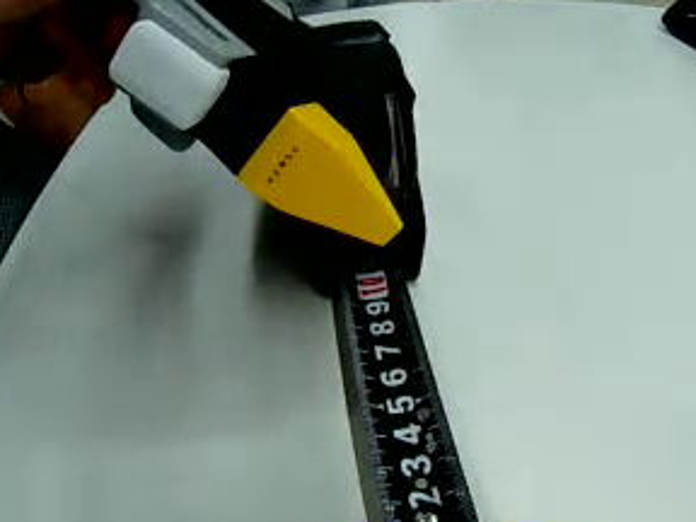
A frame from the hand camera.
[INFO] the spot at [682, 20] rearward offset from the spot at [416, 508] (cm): 28.4
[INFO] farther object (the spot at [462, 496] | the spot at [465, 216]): spot at [465, 216]
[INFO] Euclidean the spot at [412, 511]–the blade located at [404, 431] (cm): 2.4
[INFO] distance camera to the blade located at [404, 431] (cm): 13.2
